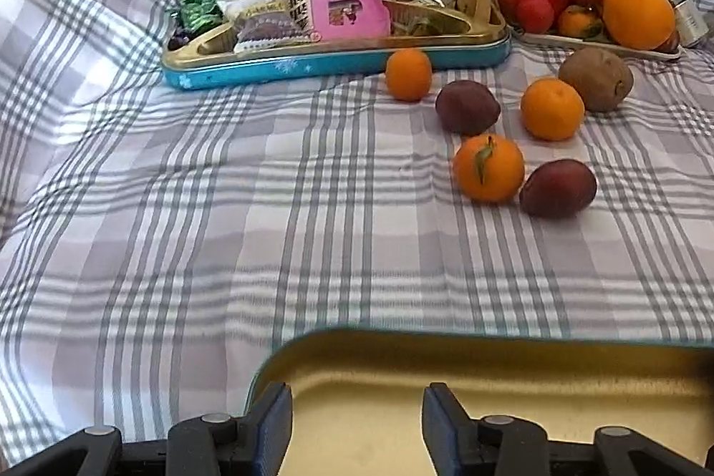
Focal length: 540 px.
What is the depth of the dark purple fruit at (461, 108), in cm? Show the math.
Physical size: about 4.3 cm
Opposite edges: (435, 108), (500, 108)
Apparent size = 500 - 435 = 65 px
Depth = focal length * physical size / apparent size = 540 * 4.3 / 65 = 35.7 cm
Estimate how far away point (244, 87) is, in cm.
41.0
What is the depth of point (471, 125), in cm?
34.0
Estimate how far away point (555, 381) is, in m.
0.242
